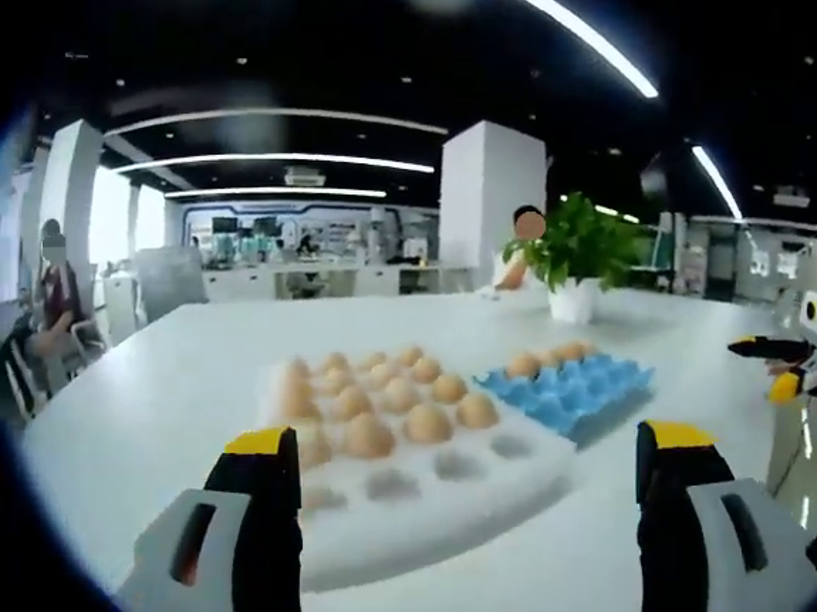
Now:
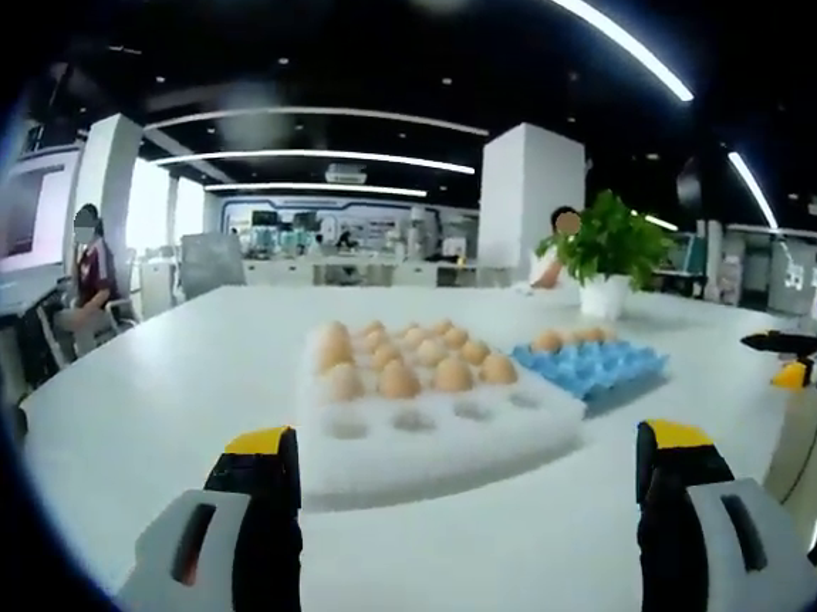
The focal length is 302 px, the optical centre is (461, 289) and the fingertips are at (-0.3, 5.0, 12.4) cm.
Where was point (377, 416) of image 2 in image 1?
[349, 486]
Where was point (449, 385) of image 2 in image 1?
[425, 436]
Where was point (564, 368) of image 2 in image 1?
[547, 397]
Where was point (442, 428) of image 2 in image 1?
[423, 494]
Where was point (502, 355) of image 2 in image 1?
[478, 388]
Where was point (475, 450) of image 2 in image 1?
[461, 513]
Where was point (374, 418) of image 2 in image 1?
[346, 488]
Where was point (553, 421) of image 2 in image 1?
[540, 466]
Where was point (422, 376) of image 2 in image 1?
[394, 426]
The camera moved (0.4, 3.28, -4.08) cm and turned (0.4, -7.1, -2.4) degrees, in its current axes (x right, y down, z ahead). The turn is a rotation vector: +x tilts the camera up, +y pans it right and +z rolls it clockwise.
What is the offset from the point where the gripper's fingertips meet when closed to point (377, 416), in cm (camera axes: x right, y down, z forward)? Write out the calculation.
In image 1: (349, 486)
Lens distortion: too large to triangulate
Depth ≈ 21.3 cm
Right of the camera ≈ -6.6 cm
Down from the camera ≈ 9.9 cm
Offset = (right, down, depth) − fingertips = (-6.6, 9.9, 21.3) − (-0.3, 5.0, 12.4) = (-6.3, 4.9, 8.9) cm
Would closing now pinch that exact spot? no
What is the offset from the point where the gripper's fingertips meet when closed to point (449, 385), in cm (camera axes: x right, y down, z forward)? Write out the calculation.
In image 1: (425, 436)
Lens distortion: too large to triangulate
Depth ≈ 26.7 cm
Right of the camera ≈ -1.1 cm
Down from the camera ≈ 8.9 cm
Offset = (right, down, depth) − fingertips = (-1.1, 8.9, 26.7) − (-0.3, 5.0, 12.4) = (-0.8, 3.9, 14.3) cm
Would closing now pinch that exact spot? no
